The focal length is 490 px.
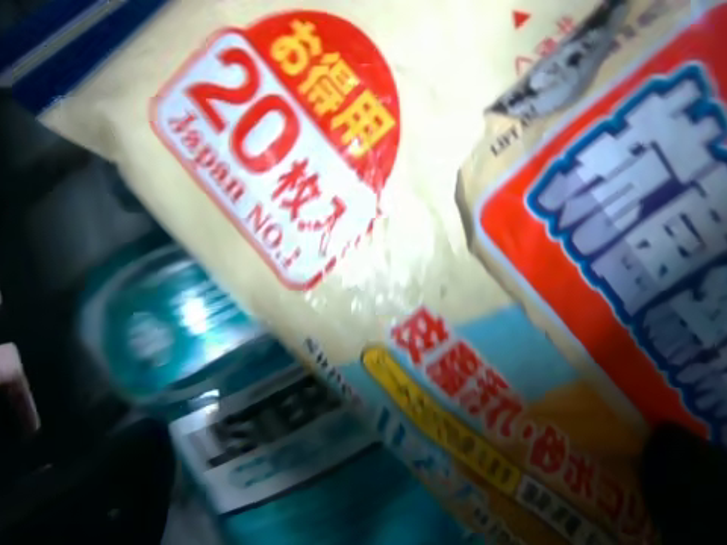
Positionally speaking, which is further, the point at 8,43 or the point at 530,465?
the point at 8,43

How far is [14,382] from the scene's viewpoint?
0.138m

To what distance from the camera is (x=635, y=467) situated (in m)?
0.085

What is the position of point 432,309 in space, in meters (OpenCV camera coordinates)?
(0.012, 0.006, 0.083)

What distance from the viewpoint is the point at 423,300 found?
8.3 centimetres

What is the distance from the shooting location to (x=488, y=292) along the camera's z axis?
8.2 centimetres

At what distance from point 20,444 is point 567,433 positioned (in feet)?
0.453

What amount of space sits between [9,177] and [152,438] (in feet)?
0.300

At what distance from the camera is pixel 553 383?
84 mm

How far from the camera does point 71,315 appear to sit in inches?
5.96

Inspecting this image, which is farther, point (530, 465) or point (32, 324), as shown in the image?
point (32, 324)

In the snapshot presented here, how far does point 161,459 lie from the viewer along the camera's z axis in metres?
0.102

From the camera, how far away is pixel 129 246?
0.476ft

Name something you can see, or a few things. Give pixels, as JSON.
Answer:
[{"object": "teal bottle", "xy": [250, 409]}, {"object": "red-and-blue printed pack", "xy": [703, 288]}, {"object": "pale yellow packet", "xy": [368, 227]}]

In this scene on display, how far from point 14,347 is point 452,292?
0.405ft

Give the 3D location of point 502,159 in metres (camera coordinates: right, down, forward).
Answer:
(0.022, -0.018, 0.077)

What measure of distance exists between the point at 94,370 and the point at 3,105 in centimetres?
7.7
